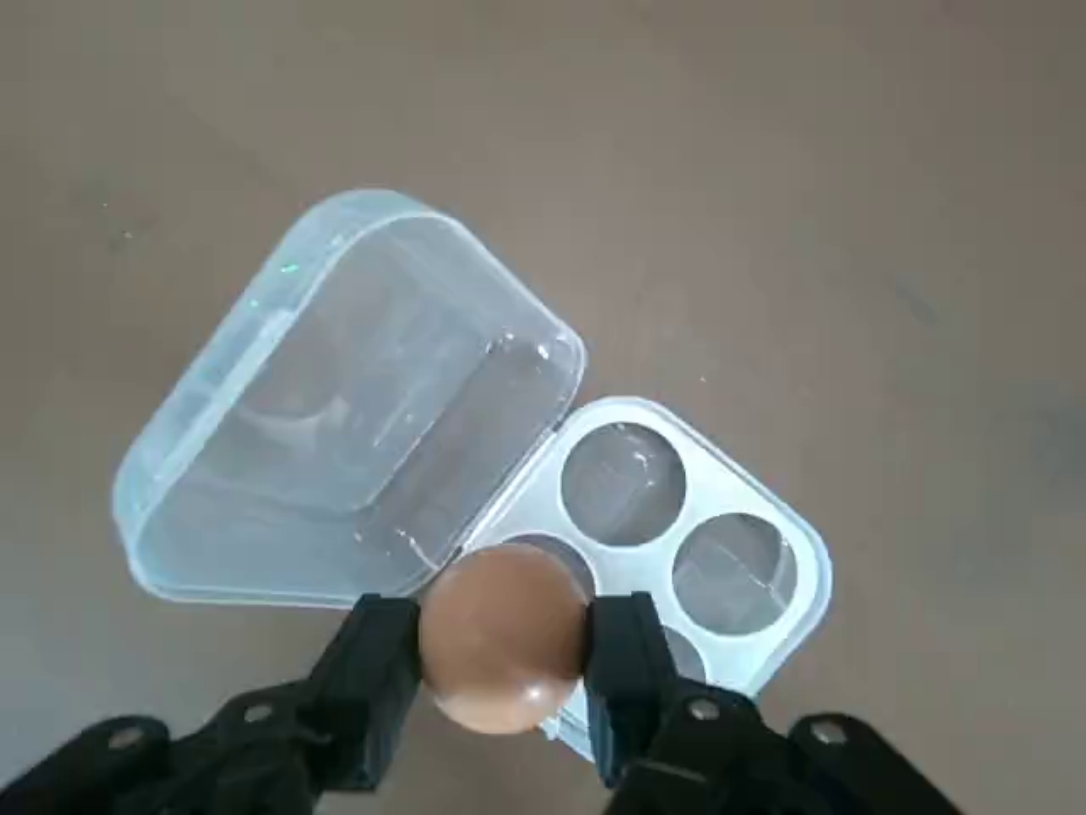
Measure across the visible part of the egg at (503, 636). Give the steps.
Actual span ≈ 3.7 cm
Opposite edges: (503, 544), (503, 732)
Apparent span = 732 − 544 = 188 px
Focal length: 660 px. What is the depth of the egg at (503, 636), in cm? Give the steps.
Distance from the camera = focal length × actual span ÷ apparent span = 660 × 3.7 ÷ 188 = 13.0 cm
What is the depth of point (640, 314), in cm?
24.0
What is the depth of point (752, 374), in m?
0.24
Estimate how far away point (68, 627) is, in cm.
25.0
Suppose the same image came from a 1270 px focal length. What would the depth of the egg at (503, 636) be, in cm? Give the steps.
Distance from the camera = focal length × actual span ÷ apparent span = 1270 × 3.7 ÷ 188 = 25.0 cm
